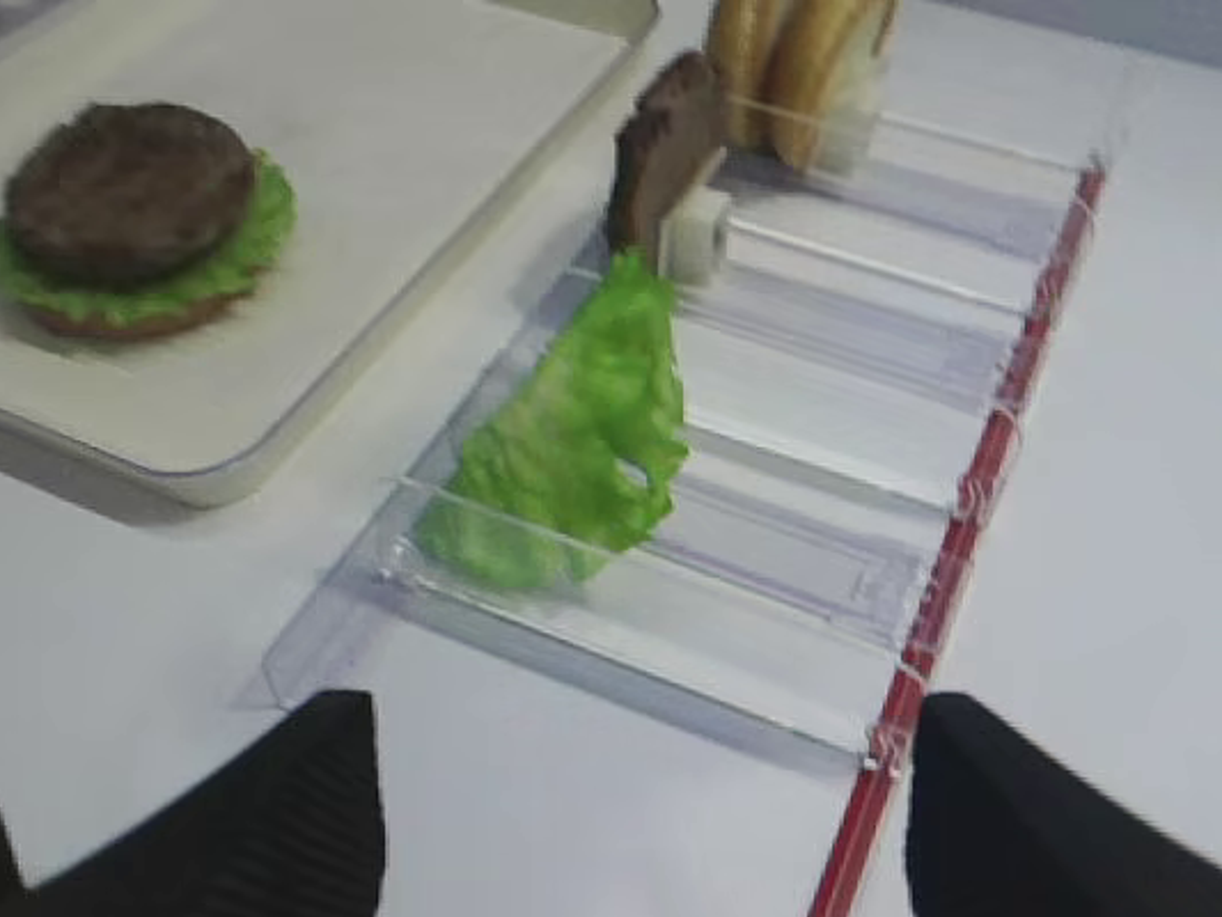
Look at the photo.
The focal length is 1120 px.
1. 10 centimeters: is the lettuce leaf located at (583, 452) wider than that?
No
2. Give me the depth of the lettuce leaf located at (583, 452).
Approximately 33.4 centimeters
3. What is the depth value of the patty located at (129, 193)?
Approximately 42.3 centimeters
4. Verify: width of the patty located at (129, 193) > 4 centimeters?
Yes
